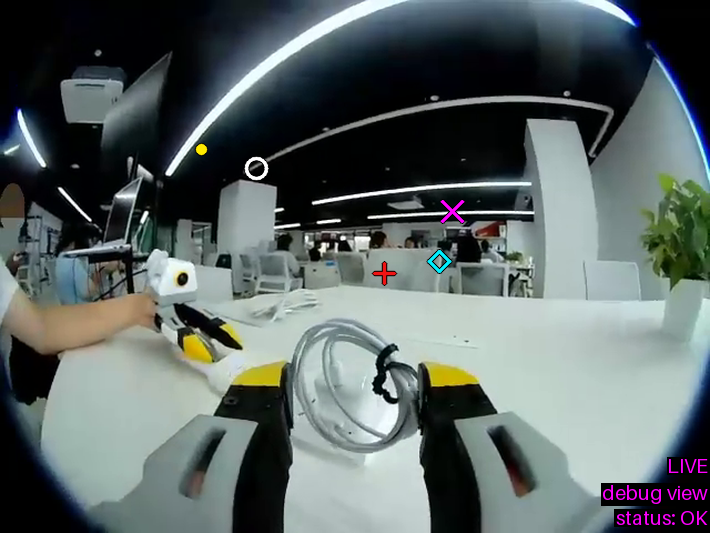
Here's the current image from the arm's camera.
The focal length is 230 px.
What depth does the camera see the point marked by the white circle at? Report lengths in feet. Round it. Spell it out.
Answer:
fifteen feet
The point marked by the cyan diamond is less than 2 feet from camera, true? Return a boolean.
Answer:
false
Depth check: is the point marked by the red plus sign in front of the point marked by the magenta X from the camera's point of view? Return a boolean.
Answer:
true
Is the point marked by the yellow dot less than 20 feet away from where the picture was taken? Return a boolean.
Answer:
true
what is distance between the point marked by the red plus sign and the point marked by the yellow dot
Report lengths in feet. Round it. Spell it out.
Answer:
fourteen feet
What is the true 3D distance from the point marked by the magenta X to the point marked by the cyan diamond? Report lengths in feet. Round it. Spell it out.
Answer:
fourteen feet
